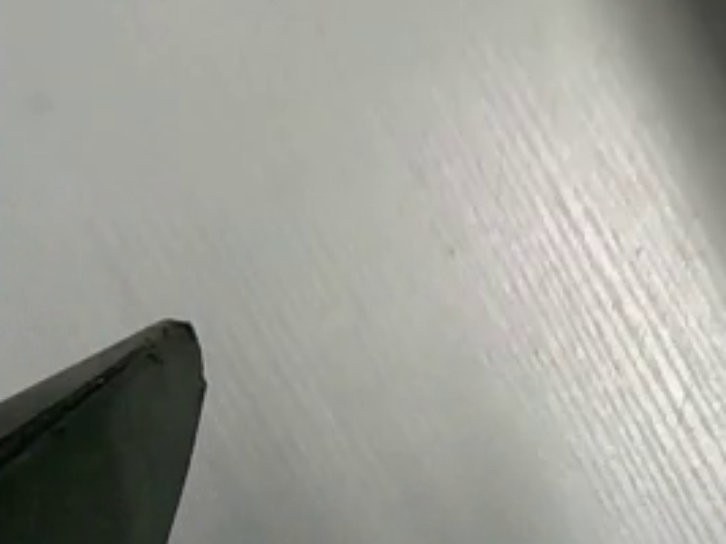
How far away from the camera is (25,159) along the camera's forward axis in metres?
0.359

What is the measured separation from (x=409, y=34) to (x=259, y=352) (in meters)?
0.113

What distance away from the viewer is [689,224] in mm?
327

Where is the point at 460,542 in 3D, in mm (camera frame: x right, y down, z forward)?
(30, 81, 322)

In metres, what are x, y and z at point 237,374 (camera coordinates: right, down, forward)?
(-0.037, 0.031, 0.339)

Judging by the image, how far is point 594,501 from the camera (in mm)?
319

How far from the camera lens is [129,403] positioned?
0.130 meters

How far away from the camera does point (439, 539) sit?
1.061 feet

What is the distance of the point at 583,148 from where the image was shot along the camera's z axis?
335 millimetres

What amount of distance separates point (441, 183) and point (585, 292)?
0.057 m

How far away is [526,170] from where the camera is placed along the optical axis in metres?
0.337

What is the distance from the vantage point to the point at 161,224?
1.149 ft

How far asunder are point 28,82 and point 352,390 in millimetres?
146

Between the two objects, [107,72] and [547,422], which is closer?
[547,422]

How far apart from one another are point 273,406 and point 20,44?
0.479 ft

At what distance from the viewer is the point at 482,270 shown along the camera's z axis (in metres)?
0.334

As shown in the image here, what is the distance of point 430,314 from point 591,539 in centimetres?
8.4

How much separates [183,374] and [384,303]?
0.187 meters

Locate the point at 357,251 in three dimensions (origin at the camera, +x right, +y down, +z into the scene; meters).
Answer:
(-0.001, -0.007, 0.340)
